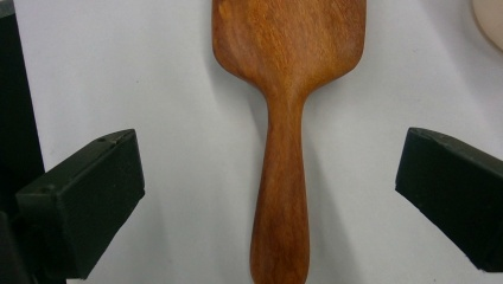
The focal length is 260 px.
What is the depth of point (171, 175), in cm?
15.4
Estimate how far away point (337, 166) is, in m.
0.15
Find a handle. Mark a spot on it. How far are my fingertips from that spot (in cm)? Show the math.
Where the fingertips would meet: pixel (271, 161), depth ≈ 11.2 cm
Handle: pixel (280, 237), depth ≈ 12.6 cm
Ahead = object depth - fingertip depth = 12.6 - 11.2 = 1.4 cm
Right of the fingertips ≈ 0.6 cm
Down from the fingertips ≈ 3.8 cm
Straight-line distance = √(ahead² + right² + down²) = √(1.4² + 0.6² + 3.8²) = 4.1 cm
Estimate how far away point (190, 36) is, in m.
0.17
